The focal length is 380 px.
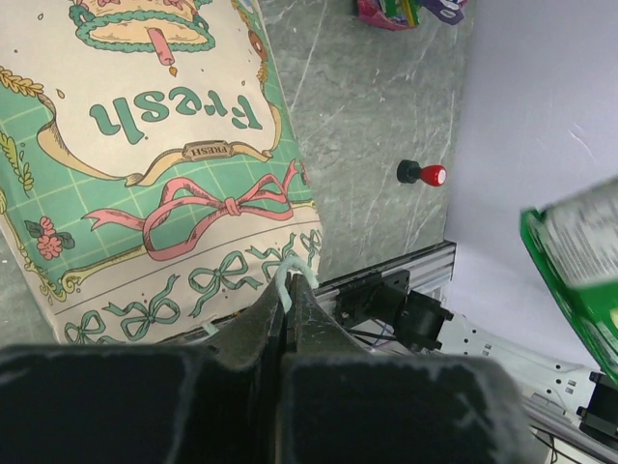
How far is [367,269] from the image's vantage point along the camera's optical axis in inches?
26.30

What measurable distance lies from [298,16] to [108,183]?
0.384 meters

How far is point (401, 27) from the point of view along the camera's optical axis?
0.530 meters

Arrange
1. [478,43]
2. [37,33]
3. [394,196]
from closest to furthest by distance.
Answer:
[37,33], [394,196], [478,43]

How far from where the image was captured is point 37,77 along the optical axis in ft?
0.502

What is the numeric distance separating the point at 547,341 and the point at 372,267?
1.345ft

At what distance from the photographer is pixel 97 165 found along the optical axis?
0.516 feet

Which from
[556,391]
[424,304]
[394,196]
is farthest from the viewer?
[394,196]

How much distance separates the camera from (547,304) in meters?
0.745

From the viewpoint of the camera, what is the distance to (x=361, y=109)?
0.560 m

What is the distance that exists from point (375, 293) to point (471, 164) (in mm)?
371

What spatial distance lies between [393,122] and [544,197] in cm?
34.5

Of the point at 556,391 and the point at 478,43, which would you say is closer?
the point at 556,391

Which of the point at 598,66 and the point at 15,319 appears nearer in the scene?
the point at 15,319

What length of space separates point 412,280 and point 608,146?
1.335 ft

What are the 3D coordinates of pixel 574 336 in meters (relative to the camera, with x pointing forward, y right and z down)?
(0.720, 0.512, 0.197)

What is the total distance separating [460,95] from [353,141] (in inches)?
12.49

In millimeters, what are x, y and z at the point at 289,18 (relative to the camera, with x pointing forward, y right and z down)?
(443, -22, -254)

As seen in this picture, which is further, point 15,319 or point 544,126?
point 544,126

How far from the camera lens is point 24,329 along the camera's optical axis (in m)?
0.338

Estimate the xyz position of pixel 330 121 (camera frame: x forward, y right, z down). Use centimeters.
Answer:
(52.5, 3.1, -15.7)

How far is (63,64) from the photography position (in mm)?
154

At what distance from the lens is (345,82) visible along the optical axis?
20.69 inches
